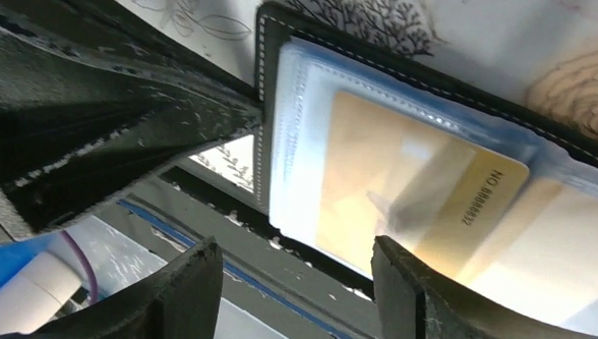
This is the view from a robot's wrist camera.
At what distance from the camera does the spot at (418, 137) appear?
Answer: Close to 120 millimeters.
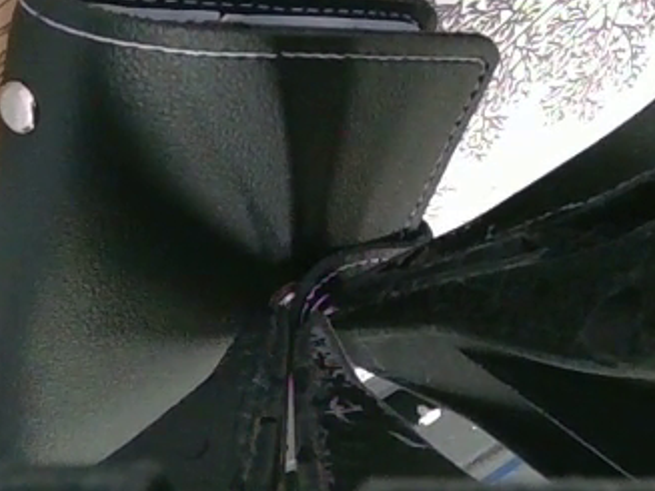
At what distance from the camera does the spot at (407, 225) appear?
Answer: Close to 159 millimeters.
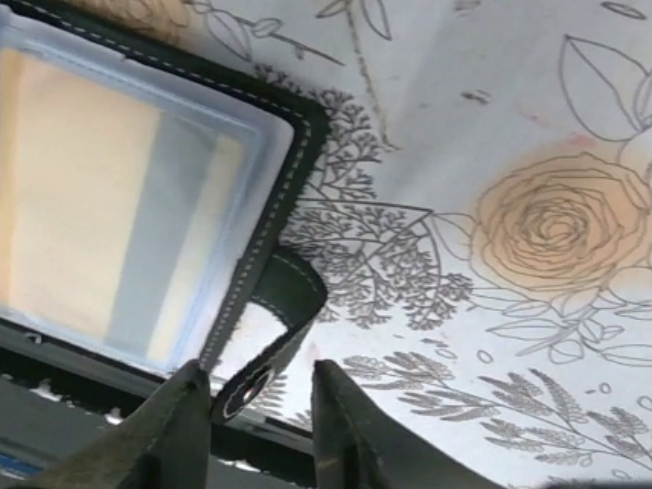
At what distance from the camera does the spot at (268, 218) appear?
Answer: Close to 155 millimeters.
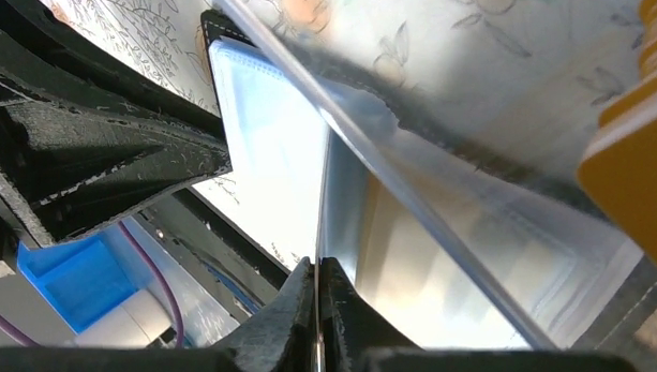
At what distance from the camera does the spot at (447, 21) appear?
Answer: Close to 106 millimeters.
